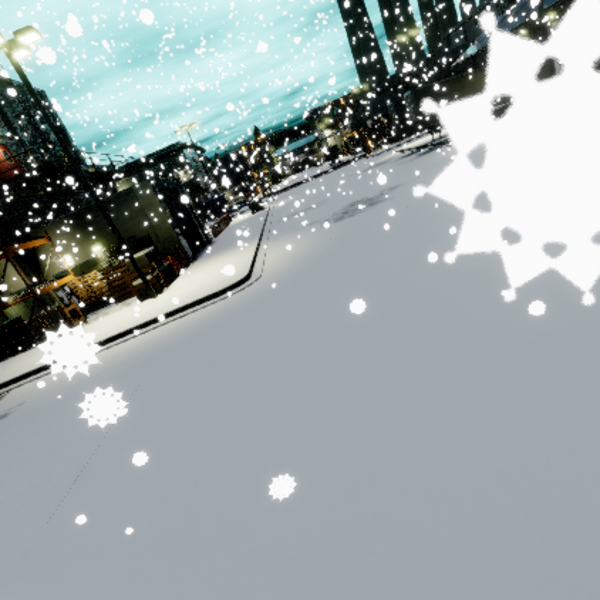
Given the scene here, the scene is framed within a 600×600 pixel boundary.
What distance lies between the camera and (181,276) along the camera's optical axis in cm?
2431

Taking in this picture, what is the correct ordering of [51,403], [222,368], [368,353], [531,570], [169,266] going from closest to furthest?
[531,570]
[368,353]
[222,368]
[51,403]
[169,266]

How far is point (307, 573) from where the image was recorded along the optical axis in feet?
11.6

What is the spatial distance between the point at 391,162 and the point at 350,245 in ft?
97.1

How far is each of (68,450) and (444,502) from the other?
7499 millimetres

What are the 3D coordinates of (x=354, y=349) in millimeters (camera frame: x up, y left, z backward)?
(-830, -923, -7375)

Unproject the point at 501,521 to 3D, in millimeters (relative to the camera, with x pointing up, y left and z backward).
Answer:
(-1696, -1545, -3148)

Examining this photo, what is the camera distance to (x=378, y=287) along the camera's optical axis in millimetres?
9886

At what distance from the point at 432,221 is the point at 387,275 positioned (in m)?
4.23

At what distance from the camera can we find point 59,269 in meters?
28.5

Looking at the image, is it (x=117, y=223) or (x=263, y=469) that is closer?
(x=263, y=469)

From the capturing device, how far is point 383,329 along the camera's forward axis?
7.65 meters

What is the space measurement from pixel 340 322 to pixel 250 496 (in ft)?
15.0

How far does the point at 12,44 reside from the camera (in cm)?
1846

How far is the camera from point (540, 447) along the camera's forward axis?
3.66 metres

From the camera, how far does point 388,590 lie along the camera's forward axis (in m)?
3.03

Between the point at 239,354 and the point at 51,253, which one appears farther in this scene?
the point at 51,253

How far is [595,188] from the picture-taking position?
0.29 metres

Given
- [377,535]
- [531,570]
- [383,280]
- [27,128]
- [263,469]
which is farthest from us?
[27,128]

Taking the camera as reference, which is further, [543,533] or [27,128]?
[27,128]

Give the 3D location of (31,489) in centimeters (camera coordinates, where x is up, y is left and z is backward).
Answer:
(-314, 432, -764)

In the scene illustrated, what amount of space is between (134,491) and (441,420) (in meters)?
4.21

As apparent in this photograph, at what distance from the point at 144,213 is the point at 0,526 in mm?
22865
